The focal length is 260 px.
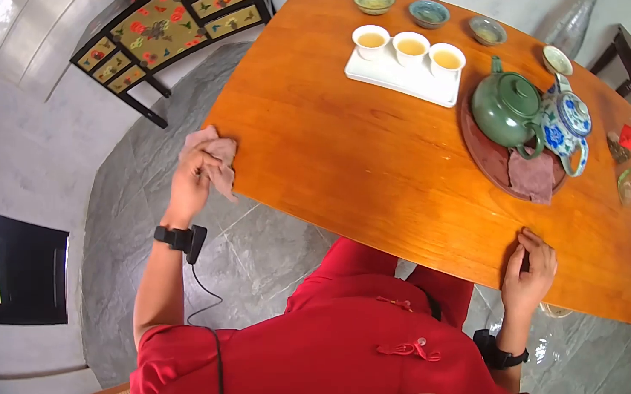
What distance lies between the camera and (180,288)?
1.247 ft

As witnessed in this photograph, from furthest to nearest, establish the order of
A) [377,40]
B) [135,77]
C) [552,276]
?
1. [135,77]
2. [377,40]
3. [552,276]

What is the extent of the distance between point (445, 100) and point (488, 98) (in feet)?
0.27

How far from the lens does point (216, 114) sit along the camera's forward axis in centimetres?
48.3

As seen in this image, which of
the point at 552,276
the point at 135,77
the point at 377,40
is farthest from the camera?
the point at 135,77

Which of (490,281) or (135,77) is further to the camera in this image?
(135,77)

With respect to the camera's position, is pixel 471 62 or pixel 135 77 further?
pixel 135 77

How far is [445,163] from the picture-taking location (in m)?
0.38

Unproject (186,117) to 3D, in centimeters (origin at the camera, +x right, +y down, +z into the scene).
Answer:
(-81.2, -48.9, 144.6)

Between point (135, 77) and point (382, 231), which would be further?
point (135, 77)

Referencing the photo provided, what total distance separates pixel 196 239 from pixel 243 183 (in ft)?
0.43

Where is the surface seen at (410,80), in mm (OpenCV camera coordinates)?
(168, -208, 413)

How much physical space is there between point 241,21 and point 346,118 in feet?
2.67

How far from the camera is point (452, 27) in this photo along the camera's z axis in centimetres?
43.7

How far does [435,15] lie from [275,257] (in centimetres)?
107.3

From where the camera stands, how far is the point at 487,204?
0.36 meters

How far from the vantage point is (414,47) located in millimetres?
378

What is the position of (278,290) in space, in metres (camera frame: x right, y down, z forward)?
(-0.167, 0.415, 1.111)

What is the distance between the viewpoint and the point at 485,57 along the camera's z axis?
0.41 meters

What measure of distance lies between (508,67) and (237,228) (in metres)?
1.21

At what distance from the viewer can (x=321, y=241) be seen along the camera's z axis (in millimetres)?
1141

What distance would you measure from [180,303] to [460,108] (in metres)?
0.57

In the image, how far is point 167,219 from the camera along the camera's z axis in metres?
0.38
